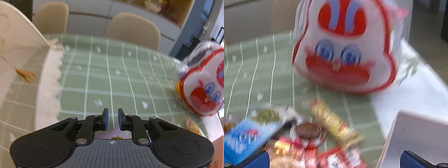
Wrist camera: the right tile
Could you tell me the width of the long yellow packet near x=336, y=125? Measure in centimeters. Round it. About 3 centimeters
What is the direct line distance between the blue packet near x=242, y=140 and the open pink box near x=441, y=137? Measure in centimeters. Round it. About 31 centimeters
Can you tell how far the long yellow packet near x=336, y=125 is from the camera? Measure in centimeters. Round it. About 34 centimeters
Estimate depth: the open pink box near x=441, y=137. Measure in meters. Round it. About 0.28 meters
